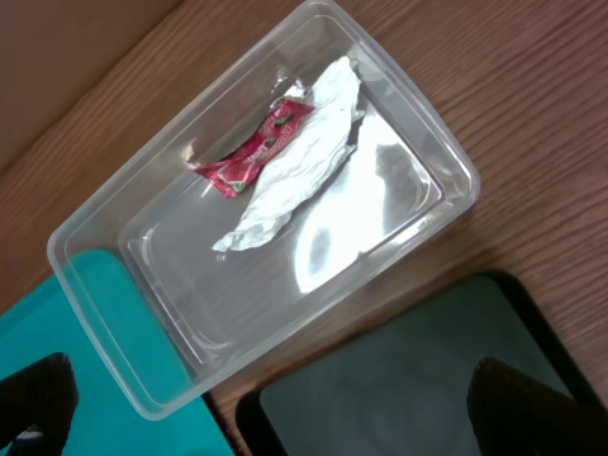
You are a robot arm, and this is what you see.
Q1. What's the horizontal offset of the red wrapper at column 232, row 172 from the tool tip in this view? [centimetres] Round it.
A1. 4 cm to the left

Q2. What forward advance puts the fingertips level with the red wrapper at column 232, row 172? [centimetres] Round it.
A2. 30 cm

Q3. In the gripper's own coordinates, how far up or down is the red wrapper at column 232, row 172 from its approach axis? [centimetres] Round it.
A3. 4 cm down

